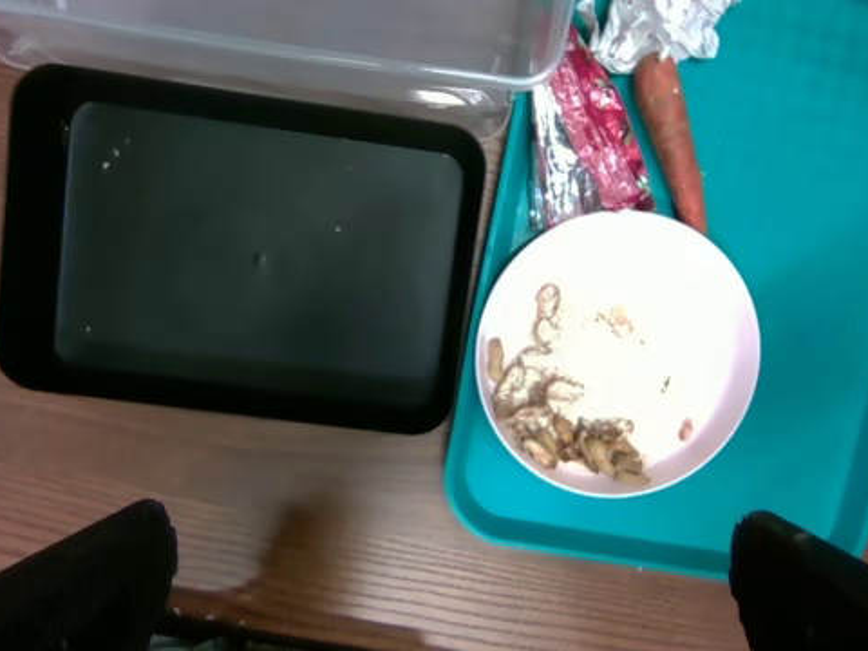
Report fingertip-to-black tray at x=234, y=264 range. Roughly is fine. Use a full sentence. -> From the end effector fingertips to the black tray at x=234, y=264 it is 13 inches.
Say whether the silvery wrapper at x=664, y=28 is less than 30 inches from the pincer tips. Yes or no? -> yes
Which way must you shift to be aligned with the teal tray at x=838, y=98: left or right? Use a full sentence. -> To center on the teal tray at x=838, y=98, the arm must translate right.
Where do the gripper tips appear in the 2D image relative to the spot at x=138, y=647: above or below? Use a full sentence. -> The gripper tips appear above the spot at x=138, y=647 in the 2D image.
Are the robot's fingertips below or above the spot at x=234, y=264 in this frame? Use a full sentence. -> In the frame, the robot's fingertips are below the spot at x=234, y=264.
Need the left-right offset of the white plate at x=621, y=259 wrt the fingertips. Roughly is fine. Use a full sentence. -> The sideways correction needed to align the end effector with the white plate at x=621, y=259 is 4 inches to the right.
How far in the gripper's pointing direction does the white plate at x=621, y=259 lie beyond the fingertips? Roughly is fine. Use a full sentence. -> Along where the gripper points, the separation between its tips and the white plate at x=621, y=259 is 12 inches.
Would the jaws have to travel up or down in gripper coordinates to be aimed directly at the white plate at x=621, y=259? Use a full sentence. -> In the gripper's frame, pointing straight at the white plate at x=621, y=259 requires the gripper to move down.
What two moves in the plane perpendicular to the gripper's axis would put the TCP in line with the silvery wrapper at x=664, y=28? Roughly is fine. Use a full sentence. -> In the gripper's own frame, pointing the fingers straight at the silvery wrapper at x=664, y=28 calls for a shift of 5 inches to the right and 3 inches up.
